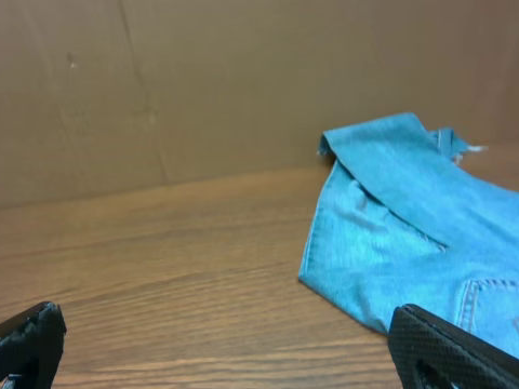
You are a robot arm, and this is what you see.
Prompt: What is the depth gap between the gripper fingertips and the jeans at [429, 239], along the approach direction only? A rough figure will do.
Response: 30 centimetres.

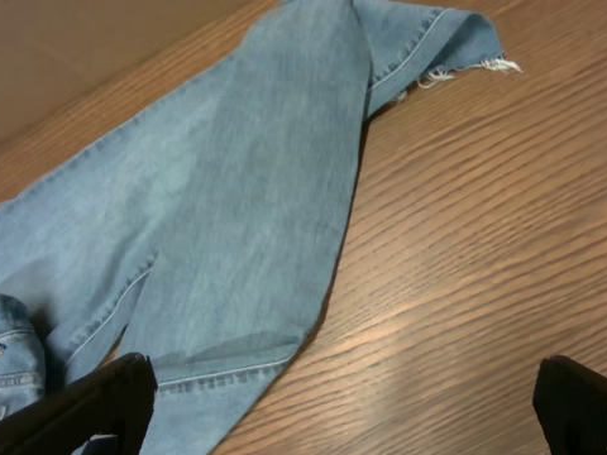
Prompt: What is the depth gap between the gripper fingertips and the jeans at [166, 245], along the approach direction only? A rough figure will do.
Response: 28 centimetres.

